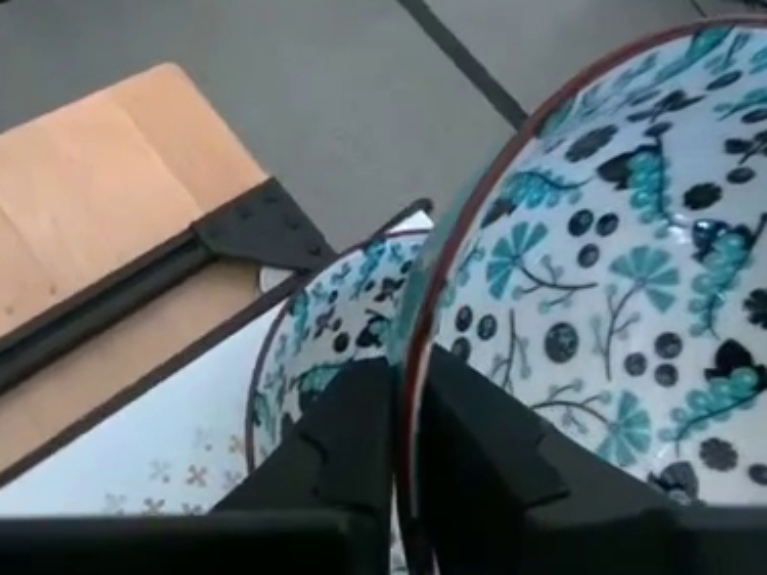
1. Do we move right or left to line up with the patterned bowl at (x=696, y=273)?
right
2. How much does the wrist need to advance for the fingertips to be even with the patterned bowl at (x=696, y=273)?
4.5 centimeters
